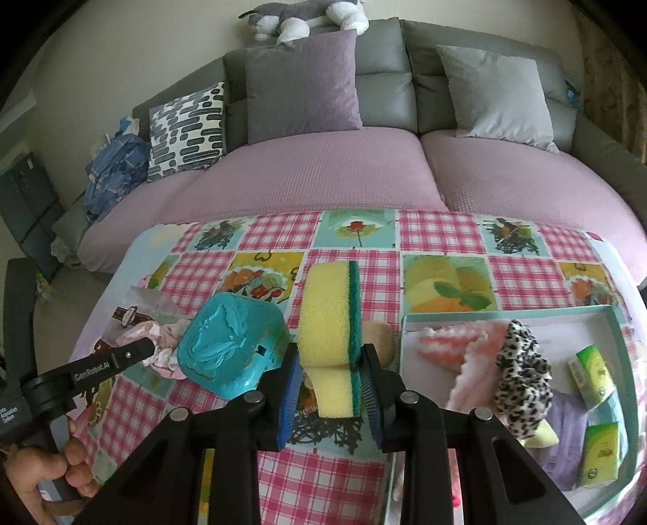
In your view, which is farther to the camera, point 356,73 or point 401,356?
point 356,73

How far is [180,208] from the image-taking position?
1.833 ft

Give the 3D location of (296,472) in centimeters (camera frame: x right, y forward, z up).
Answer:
(-2.7, 17.0, -16.3)

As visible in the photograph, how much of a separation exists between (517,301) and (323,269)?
0.803ft

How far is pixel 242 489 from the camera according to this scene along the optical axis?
0.04 m

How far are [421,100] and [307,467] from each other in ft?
3.35

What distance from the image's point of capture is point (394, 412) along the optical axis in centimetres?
7.0

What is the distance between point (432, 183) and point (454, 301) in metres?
0.33

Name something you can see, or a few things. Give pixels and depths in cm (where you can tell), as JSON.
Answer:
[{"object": "leopard scrunchie", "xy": [522, 372]}, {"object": "teal-rimmed tray", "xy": [506, 313], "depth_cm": 19.7}, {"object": "pink cloth", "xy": [453, 343], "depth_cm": 19.9}]

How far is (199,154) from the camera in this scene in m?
0.79

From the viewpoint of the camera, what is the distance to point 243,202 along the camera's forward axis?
1.596ft

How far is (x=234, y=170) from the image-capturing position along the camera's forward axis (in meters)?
0.63

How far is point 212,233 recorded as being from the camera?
0.42 m

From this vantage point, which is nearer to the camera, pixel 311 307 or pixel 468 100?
pixel 311 307

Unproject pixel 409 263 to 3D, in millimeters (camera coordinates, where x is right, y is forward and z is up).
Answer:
(101, 298, 27)

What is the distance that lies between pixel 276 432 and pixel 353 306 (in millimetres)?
69

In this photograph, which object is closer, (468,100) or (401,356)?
(401,356)

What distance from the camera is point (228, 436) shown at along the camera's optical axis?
56 mm
